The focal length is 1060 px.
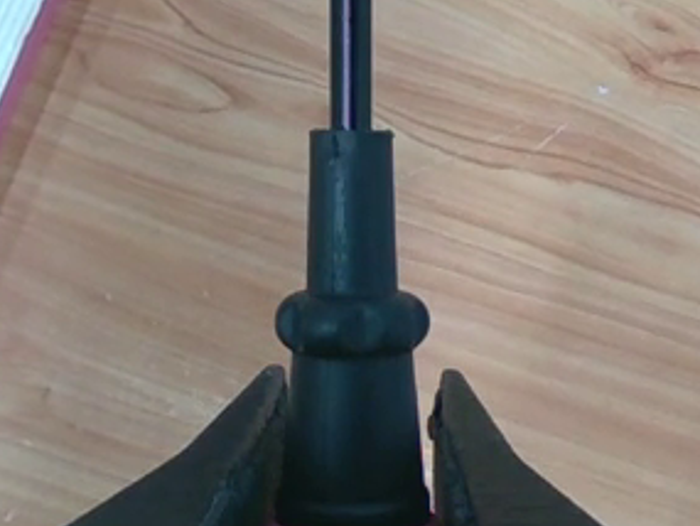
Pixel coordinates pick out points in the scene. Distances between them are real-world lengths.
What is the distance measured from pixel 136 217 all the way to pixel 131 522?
0.219 m

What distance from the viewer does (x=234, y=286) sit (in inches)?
12.10

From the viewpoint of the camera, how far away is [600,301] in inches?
12.59

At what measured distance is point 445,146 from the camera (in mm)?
316

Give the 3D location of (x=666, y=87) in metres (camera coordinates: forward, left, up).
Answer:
(0.324, -0.099, 0.055)

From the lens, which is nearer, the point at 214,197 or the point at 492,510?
the point at 492,510

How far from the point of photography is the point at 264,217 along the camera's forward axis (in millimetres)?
309

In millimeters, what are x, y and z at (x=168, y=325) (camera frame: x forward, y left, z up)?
(305, 51, -18)

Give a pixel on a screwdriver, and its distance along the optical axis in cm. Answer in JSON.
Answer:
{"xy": [352, 266], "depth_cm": 11.2}

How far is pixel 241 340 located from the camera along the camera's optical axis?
1.008 ft

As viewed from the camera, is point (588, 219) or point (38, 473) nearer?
point (38, 473)

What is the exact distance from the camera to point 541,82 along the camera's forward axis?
12.60 inches

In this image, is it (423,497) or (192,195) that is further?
(192,195)

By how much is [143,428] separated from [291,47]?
0.118m

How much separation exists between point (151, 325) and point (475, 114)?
11.4cm

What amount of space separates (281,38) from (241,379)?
0.329ft

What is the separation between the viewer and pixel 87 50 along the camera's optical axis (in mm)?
305

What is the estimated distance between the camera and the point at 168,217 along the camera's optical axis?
0.306 meters
